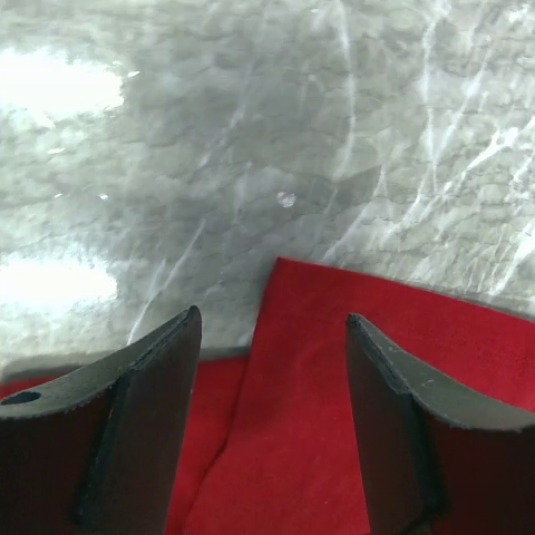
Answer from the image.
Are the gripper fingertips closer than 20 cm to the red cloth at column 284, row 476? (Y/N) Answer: Y
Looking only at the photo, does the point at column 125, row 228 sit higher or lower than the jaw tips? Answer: higher
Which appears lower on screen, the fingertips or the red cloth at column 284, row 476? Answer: the red cloth at column 284, row 476
